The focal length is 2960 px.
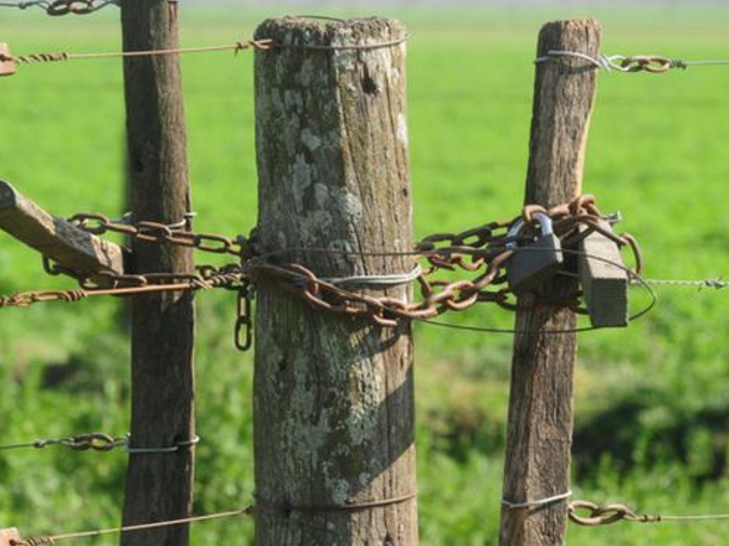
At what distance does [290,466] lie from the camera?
639cm

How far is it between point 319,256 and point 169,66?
1.16 meters

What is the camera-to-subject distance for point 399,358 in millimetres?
6468

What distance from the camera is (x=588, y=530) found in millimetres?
15311

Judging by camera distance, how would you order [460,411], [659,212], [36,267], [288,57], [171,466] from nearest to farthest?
1. [288,57]
2. [171,466]
3. [460,411]
4. [36,267]
5. [659,212]

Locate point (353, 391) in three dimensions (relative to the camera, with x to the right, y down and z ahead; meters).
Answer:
(-0.02, 0.25, 6.33)

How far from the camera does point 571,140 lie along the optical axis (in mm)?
6533

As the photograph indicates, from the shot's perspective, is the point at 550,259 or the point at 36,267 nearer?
the point at 550,259

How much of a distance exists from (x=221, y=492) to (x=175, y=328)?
8.75 m

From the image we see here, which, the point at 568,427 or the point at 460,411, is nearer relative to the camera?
the point at 568,427

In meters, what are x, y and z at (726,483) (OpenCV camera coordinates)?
(2.07, 1.20, 16.93)

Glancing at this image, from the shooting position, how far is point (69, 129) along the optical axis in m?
69.2

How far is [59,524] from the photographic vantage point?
1617cm

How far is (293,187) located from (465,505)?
9.70 metres

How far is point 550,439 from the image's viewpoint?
6.55 meters

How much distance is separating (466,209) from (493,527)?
30.5 m

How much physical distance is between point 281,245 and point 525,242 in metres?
0.55

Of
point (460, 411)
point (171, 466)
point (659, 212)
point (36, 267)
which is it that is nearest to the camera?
point (171, 466)

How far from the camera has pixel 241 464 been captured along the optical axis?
1632cm

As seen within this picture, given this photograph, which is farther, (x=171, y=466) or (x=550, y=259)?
(x=171, y=466)

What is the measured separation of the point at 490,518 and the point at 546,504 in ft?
29.2

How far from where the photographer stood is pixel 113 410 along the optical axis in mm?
17887

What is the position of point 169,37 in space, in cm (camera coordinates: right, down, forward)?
(-47, -57, 721)
